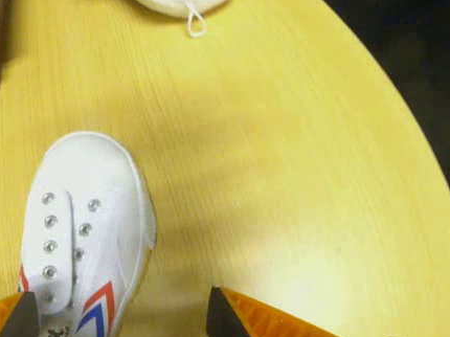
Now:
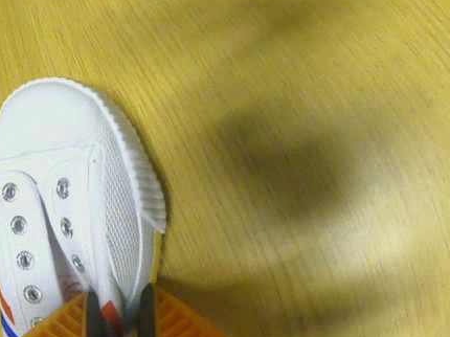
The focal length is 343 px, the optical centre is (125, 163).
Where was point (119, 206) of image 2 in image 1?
[130, 223]
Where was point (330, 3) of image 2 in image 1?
[288, 124]
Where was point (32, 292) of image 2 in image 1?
[52, 273]
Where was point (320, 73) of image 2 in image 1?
[267, 168]
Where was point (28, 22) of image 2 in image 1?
[71, 78]
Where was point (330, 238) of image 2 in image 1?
[253, 267]
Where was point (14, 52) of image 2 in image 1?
[53, 98]
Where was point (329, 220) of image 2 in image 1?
[254, 256]
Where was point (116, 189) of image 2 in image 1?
[130, 213]
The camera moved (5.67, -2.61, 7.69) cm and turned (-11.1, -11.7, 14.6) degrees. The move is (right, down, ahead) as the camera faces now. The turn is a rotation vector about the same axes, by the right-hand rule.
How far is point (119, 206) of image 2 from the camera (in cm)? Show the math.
Same point in image 1: (130, 223)
Lens distortion: too large to triangulate
Depth: about 14.3 cm
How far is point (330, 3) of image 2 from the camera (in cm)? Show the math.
Same point in image 1: (288, 124)
Lens distortion: too large to triangulate
Depth: about 13.8 cm
